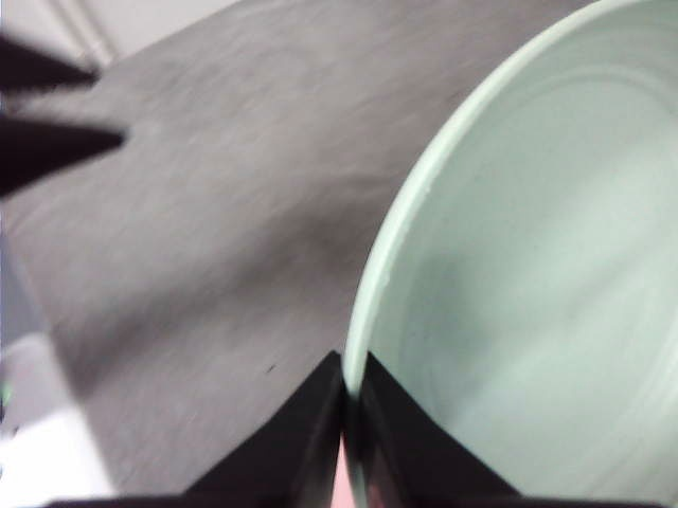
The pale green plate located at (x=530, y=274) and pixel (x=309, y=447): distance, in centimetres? It's about 10.5 centimetres.
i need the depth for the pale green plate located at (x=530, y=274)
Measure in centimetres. Approximately 15.6 centimetres.
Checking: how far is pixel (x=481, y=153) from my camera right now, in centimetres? It's 13.0 centimetres away.
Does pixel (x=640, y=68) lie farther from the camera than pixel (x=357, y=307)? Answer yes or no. yes
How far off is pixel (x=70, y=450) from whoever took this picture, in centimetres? It's 39.7 centimetres away.
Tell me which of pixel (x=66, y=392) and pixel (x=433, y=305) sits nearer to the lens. That would be pixel (x=433, y=305).
